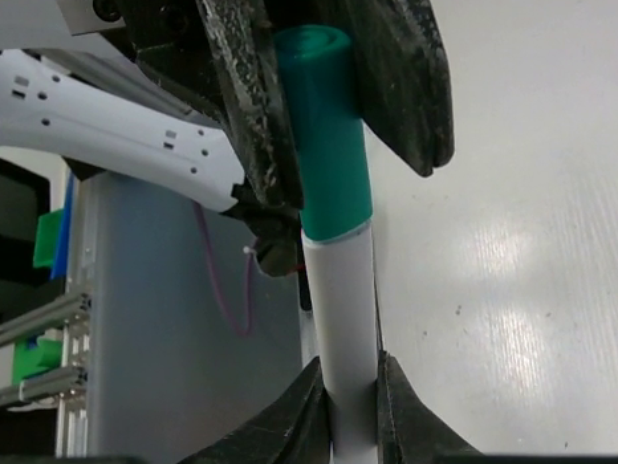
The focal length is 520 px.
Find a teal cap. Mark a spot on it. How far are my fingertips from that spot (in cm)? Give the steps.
Where the fingertips would meet: pixel (354, 365), depth ≈ 14.9 cm
Teal cap: pixel (314, 52), depth ≈ 7.4 cm
Forward = object depth − fingertip depth = 7.4 − 14.9 = -7.5 cm
Right of the fingertips ≈ -0.3 cm
Down from the fingertips ≈ -5.4 cm
Straight-line distance = √(forward² + right² + down²) = √((-7.5)² + (-0.3)² + (-5.4)²) = 9.2 cm
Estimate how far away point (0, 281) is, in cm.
128.0
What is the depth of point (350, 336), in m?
0.117
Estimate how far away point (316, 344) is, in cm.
57.4
